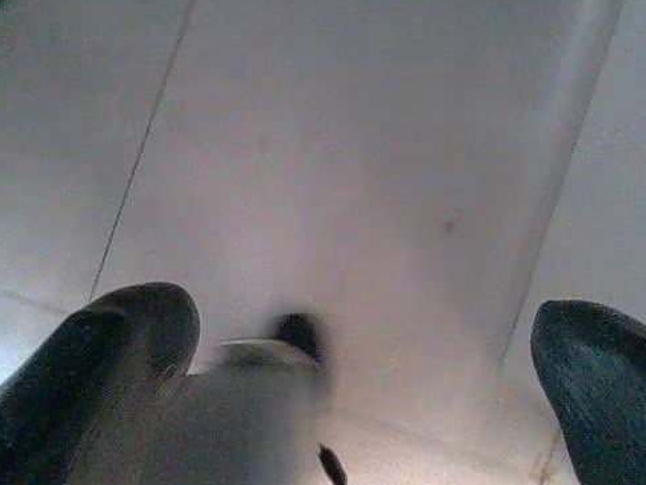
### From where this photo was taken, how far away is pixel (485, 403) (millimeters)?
597 mm

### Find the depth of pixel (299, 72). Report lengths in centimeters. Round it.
62 cm

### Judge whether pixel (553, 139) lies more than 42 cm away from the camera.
yes

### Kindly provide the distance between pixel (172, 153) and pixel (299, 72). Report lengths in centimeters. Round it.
17 cm

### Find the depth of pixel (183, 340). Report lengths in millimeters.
98 mm

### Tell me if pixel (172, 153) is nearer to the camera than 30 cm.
no

